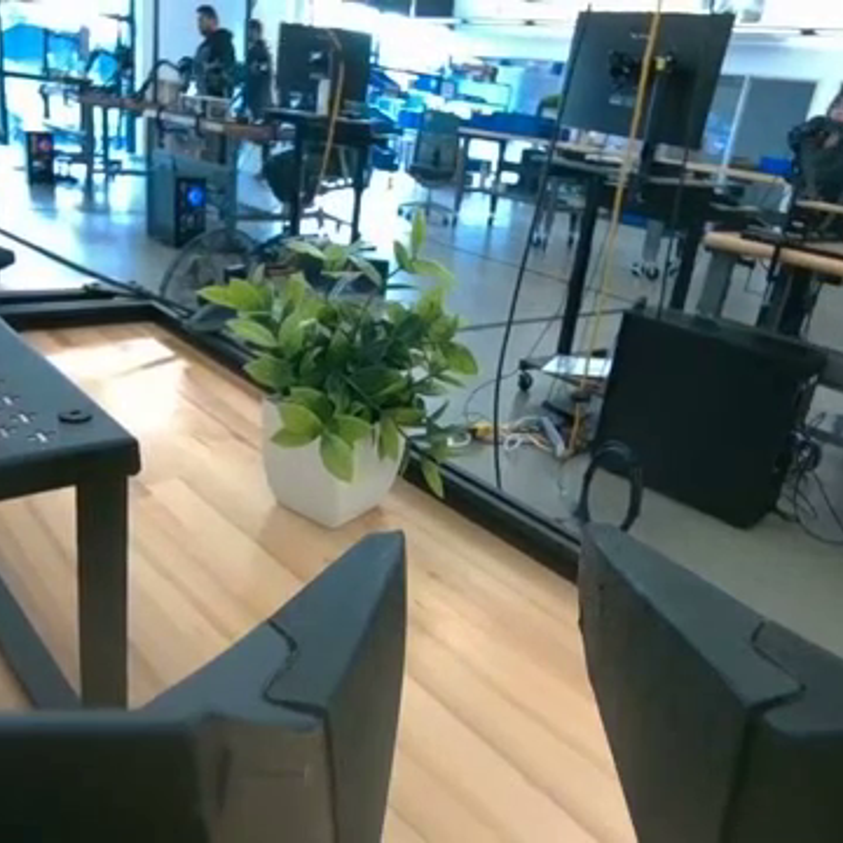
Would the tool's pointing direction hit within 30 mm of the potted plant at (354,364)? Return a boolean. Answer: false
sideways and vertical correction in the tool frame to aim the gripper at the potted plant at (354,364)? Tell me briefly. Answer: Move the gripper 52 mm left and 57 mm down.
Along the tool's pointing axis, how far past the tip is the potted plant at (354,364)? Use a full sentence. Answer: To be level with the potted plant at (354,364), the gripper must still advance 305 mm.
